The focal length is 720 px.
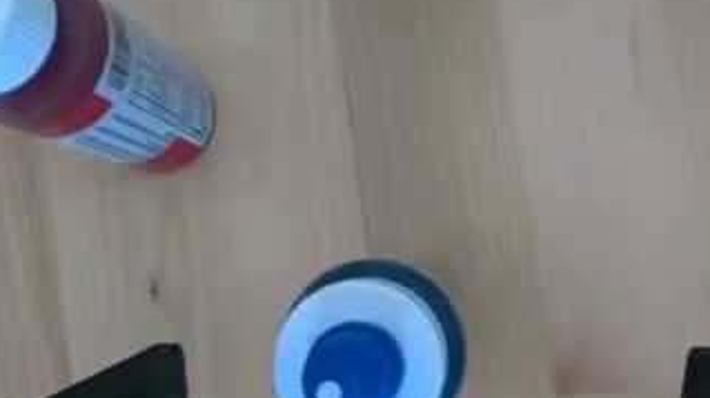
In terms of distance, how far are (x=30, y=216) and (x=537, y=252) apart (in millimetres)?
153

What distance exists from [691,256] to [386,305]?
0.12 metres

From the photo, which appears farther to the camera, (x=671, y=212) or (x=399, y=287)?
(x=671, y=212)

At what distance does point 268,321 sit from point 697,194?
12.6 cm

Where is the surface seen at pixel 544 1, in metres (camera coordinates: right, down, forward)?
(0.054, -0.056, 0.210)

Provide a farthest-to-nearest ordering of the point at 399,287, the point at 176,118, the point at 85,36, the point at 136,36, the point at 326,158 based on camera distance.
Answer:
the point at 326,158 → the point at 176,118 → the point at 136,36 → the point at 85,36 → the point at 399,287

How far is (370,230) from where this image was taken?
0.685 feet

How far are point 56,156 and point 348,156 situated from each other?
3.54 inches

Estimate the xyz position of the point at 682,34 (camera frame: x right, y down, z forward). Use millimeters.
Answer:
(92, -46, 203)

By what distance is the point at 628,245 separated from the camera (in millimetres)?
199

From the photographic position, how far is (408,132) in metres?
0.21

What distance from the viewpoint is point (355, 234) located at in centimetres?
20.9

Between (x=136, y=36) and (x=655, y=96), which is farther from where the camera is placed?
(x=655, y=96)

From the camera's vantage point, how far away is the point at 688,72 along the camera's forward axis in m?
0.20

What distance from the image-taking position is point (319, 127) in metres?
0.21

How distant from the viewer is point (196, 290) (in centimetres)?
21.4

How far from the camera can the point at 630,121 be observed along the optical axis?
202 mm

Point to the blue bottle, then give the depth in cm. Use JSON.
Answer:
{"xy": [368, 350], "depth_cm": 10.5}
